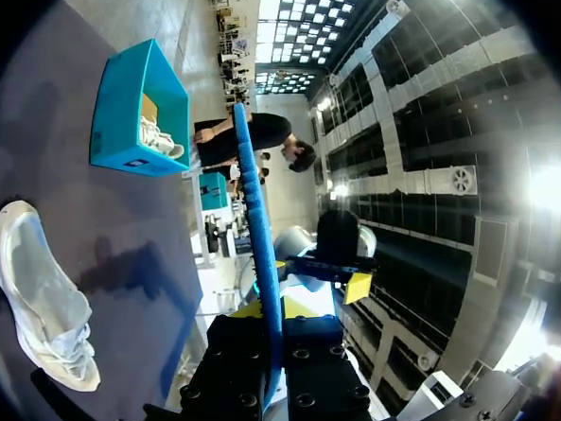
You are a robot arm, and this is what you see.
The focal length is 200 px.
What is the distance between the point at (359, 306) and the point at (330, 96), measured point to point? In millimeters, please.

About 8619 millimeters.

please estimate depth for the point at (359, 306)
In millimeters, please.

I'd estimate 6405 millimeters.

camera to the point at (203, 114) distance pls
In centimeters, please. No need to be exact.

Close to 452 centimeters.

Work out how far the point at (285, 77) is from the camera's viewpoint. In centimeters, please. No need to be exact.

I'd estimate 767 centimeters.

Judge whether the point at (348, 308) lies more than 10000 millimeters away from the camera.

Nope.

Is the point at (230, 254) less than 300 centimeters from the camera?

Nope.

